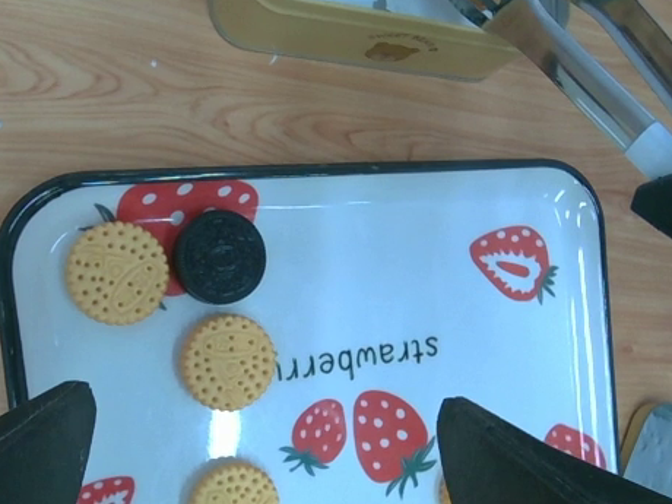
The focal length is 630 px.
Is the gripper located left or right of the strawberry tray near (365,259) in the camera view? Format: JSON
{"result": "left"}
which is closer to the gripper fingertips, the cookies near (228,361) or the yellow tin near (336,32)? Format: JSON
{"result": "cookies"}
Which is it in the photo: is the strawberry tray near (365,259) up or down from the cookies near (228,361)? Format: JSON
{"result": "up"}
